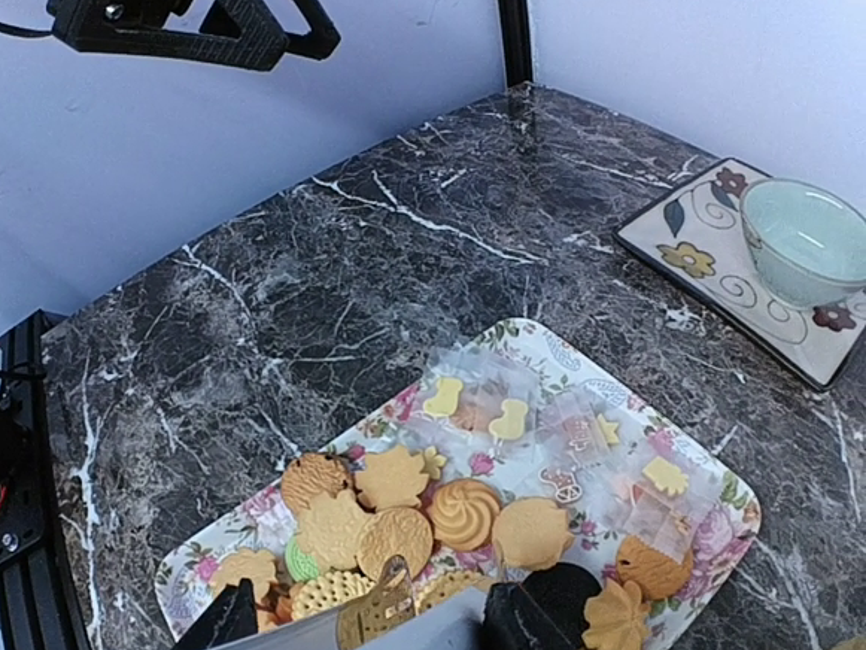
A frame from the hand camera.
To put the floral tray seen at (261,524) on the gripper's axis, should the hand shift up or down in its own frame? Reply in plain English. For pointing at the floral tray seen at (261,524), the required vertical shift in the gripper frame is down.
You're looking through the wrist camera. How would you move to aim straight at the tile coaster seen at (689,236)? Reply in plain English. Aligning the claw with the tile coaster seen at (689,236) in the end effector's frame takes 25.8 centimetres to the right and 1.0 centimetres up.
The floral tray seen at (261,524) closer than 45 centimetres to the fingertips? yes
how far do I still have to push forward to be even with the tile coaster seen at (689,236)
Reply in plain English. The gripper's remaining advance to be level with the tile coaster seen at (689,236) is 30.4 centimetres.
